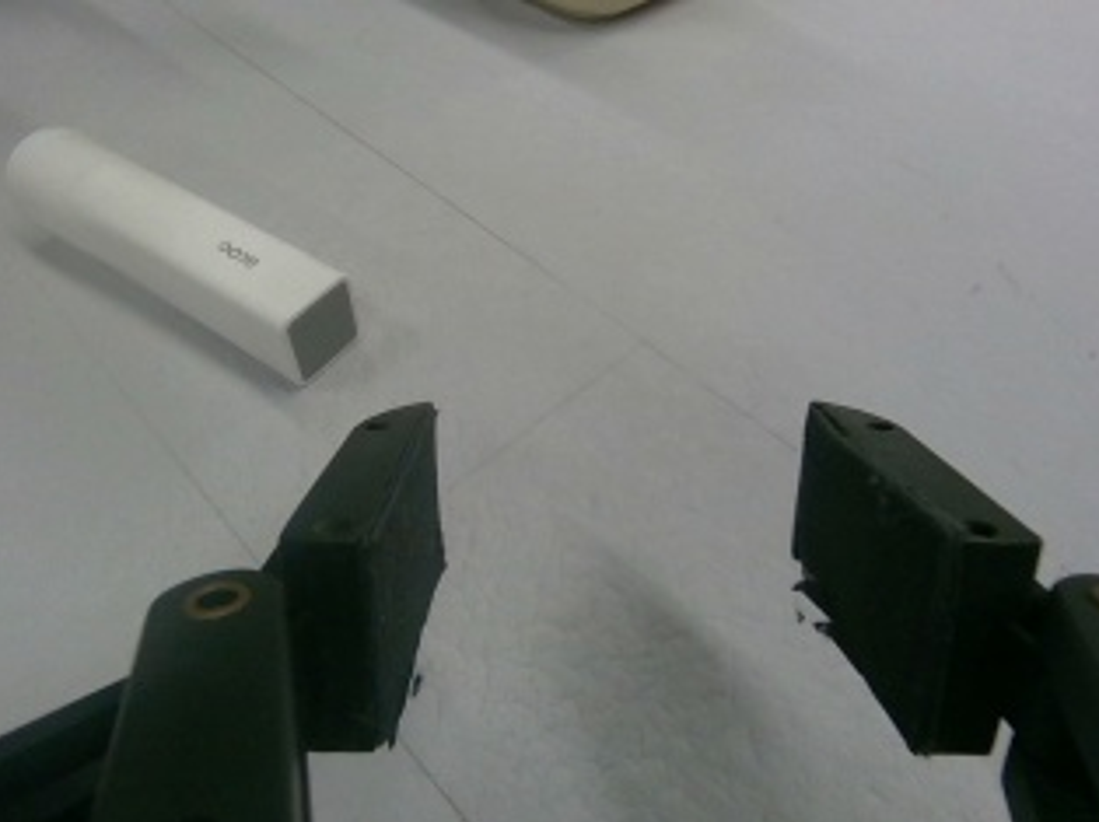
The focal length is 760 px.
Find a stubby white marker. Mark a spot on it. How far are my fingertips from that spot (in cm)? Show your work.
Where the fingertips would meet: at (611, 463), depth ~ 11.2 cm
Stubby white marker: at (271, 299), depth ~ 14.9 cm
Forward = object depth - fingertip depth = 14.9 - 11.2 = 3.7 cm
Right of the fingertips ~ -6.4 cm
Down from the fingertips ~ -3.0 cm
Straight-line distance = sqrt(forward**2 + right**2 + down**2) = sqrt(3.7**2 + (-6.4)**2 + (-3.0)**2) = 8.0 cm
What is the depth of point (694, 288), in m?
0.185
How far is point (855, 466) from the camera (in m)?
0.084
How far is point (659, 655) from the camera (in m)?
0.129
